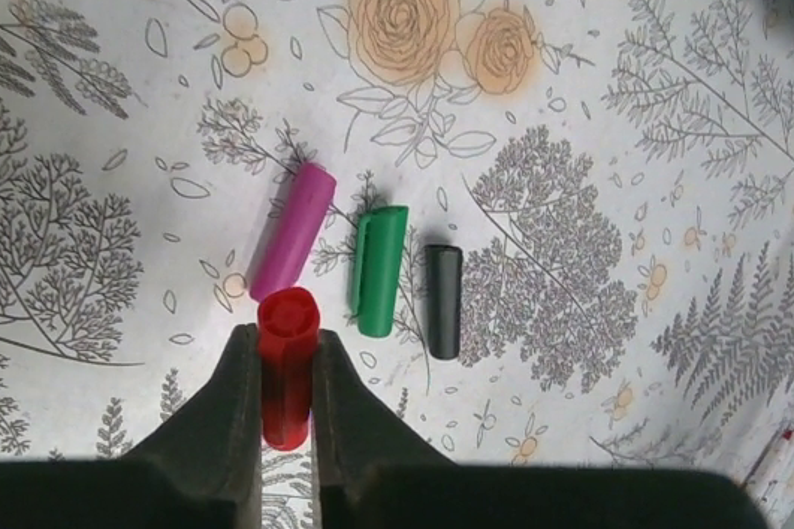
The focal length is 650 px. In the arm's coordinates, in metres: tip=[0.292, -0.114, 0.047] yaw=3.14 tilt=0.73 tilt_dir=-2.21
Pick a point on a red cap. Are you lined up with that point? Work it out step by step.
Red cap: pixel (289, 308)
Where the gripper would land if it went straight down: (225, 288)
Gap right in the picture ≈ -0.011 m (as if seen from straight overhead; perspective puts the point's pixel right of the landing spot)
Gap up in the picture ≈ 0.017 m (as if seen from straight overhead; perspective puts the point's pixel below the landing spot)
Picture right, in the arm's axes = (cos(yaw), sin(yaw)) = (cos(3.14), sin(3.14)) = (-1.000, 0.002)
Picture up, in the arm's axes = (-sin(yaw), cos(yaw)) = (-0.002, -1.000)
Move = gap right × picture right + gap up × picture up = -0.011 × (-1.000, 0.002) + 0.017 × (-0.002, -1.000) = (0.011, -0.017) m
Goal = tip + move = (0.292, -0.114) + (0.011, -0.017) = (0.303, -0.131) m
Length of the move = √(0.011² + (-0.017)²) = 0.02025 m
Lined up (within 0.02 m)? 0.02025 ≥ 0.02, so no
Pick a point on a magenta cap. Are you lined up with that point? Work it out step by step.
Magenta cap: pixel (311, 195)
Where the gripper would land if it went straight down: (225, 288)
Gap right in the picture ≈ 0.022 m
Gap up in the picture ≈ 0.027 m
Picture right, in the arm's axes = (cos(yaw), sin(yaw)) = (cos(3.14), sin(3.14)) = (-1.000, 0.002)
Picture up, in the arm's axes = (-sin(yaw), cos(yaw)) = (-0.002, -1.000)
Move = gap right × picture right + gap up × picture up = 0.022 × (-1.000, 0.002) + 0.027 × (-0.002, -1.000) = (-0.022, -0.027) m
Goal = tip + move = (0.292, -0.114) + (-0.022, -0.027) = (0.270, -0.141) m
Length of the move = √((-0.022)² + (-0.027)²) = 0.035 m
Lined up (within 0.02 m)? 0.035 ≥ 0.02, so no
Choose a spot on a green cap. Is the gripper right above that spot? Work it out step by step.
Green cap: pixel (382, 224)
Where the gripper would land if it went straight down: (225, 288)
Gap right in the picture ≈ 0.047 m
Gap up in the picture ≈ 0.015 m
Picture right, in the arm's axes = (cos(yaw), sin(yaw)) = (cos(3.14), sin(3.14)) = (-1.000, 0.002)
Picture up, in the arm's axes = (-sin(yaw), cos(yaw)) = (-0.002, -1.000)
Move = gap right × picture right + gap up × picture up = 0.047 × (-1.000, 0.002) + 0.015 × (-0.002, -1.000) = (-0.047, -0.015) m
Goal = tip + move = (0.292, -0.114) + (-0.047, -0.015) = (0.245, -0.129) m
Length of the move = √((-0.047)² + (-0.015)²) = 0.049 m
Lined up (within 0.02 m)? 0.049 ≥ 0.02, so no
